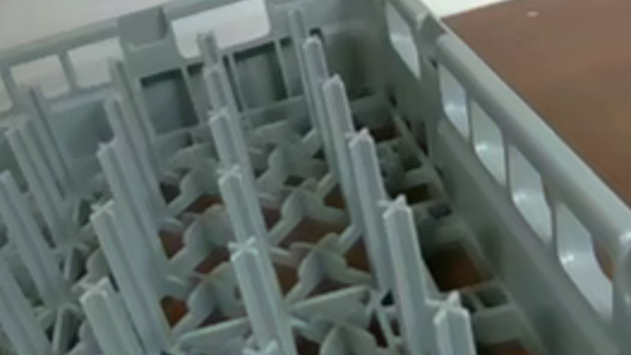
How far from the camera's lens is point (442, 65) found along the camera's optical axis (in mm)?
349

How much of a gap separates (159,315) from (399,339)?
104 millimetres

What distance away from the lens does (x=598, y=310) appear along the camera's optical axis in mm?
248

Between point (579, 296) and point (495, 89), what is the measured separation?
8.4 centimetres

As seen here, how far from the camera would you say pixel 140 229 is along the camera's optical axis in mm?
382

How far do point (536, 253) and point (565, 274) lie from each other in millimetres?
24

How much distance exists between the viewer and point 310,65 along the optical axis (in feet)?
1.461

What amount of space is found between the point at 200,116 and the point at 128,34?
71 millimetres

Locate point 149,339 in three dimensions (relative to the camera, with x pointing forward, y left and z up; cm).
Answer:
(33.7, 7.3, -7.1)

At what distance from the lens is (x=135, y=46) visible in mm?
488

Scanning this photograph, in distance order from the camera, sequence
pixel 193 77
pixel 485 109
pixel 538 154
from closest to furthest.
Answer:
1. pixel 538 154
2. pixel 485 109
3. pixel 193 77

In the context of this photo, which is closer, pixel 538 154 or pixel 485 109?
pixel 538 154

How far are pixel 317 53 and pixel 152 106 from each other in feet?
0.439

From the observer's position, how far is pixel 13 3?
0.565 metres

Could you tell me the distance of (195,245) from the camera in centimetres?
40.7

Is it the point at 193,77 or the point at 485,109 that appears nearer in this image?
the point at 485,109

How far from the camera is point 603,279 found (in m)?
0.257

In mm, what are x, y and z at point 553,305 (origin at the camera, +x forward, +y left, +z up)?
(280, -82, -45)

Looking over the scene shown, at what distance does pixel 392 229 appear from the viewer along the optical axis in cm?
32.4

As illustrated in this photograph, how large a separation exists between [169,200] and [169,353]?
147 mm

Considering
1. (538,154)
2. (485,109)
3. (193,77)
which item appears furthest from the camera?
(193,77)

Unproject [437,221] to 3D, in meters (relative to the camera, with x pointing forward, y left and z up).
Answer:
(0.380, -0.057, -0.021)
